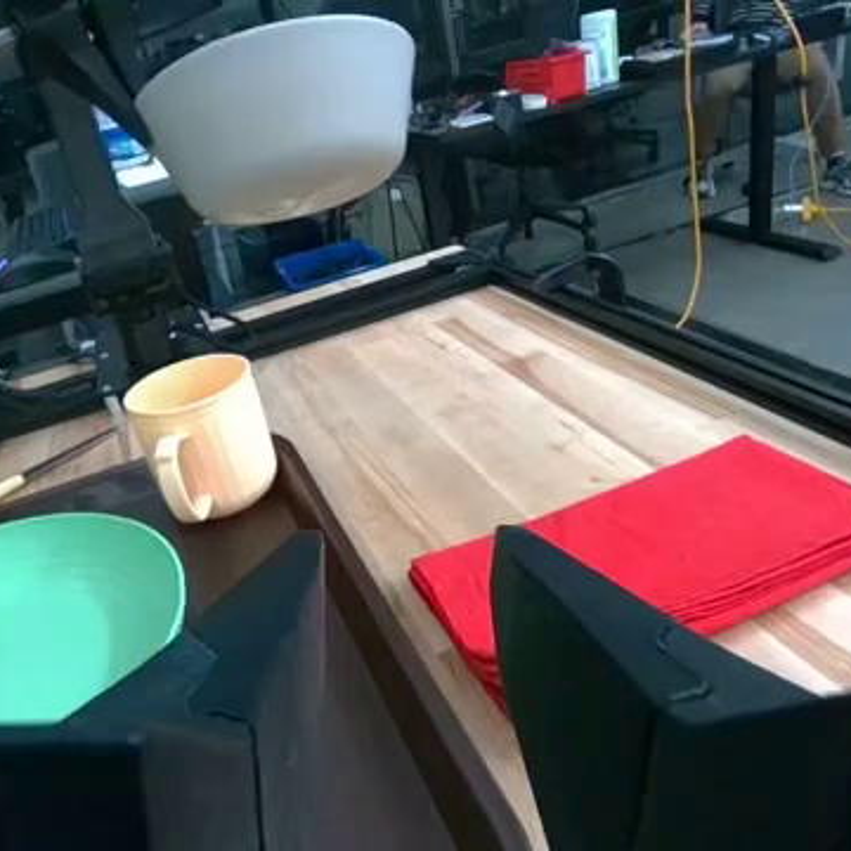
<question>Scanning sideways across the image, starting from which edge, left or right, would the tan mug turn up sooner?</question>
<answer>left</answer>
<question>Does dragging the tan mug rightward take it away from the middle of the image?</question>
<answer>no</answer>
